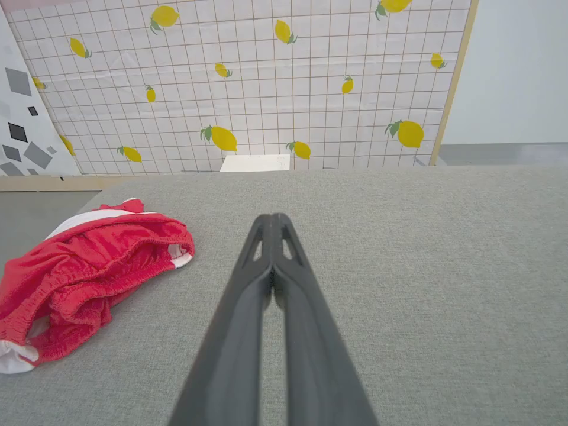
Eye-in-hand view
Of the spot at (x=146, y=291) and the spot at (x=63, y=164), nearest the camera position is the spot at (x=146, y=291).
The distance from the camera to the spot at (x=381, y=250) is 30.9 cm.
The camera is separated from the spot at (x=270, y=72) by 81.3 cm.
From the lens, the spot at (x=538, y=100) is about 102.3 cm away.
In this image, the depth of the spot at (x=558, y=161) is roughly 116.9 cm.
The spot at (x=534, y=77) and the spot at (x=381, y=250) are 110.6 cm apart.
